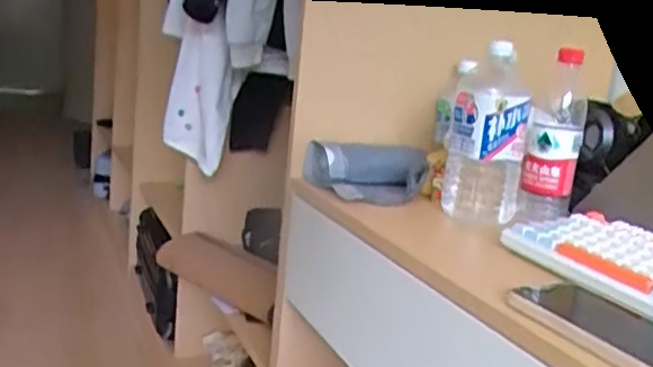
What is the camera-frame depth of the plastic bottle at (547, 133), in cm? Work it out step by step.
Opposite edges: (571, 47), (539, 220)
Real span parallel to the image plane ≈ 23.4 cm
Span in the image = √((571 - 539)² + (220 - 47)²) = 176 px
Focal length ≈ 670 px
Depth = focal length × real span / span in the image = 670 × 23.4 / 176 = 89.1 cm
